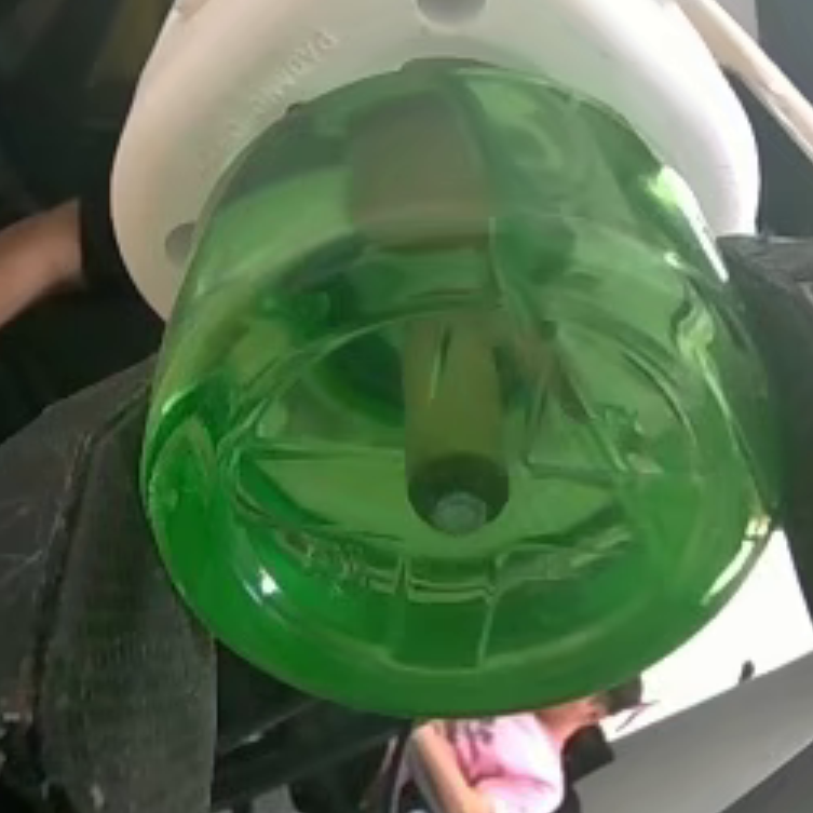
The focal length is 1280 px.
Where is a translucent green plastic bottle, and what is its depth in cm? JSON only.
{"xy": [458, 445], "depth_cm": 8.3}
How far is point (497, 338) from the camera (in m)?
0.081
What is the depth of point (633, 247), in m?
0.079
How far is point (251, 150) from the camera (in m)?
0.106
